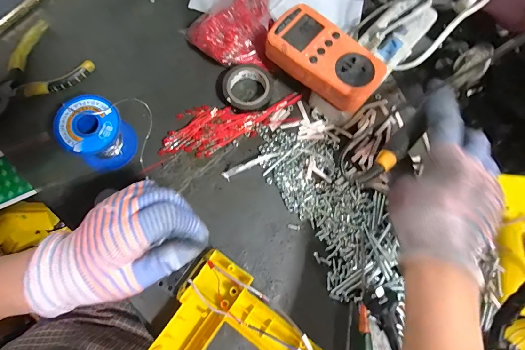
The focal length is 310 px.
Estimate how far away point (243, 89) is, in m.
0.371
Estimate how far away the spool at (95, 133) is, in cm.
33.2
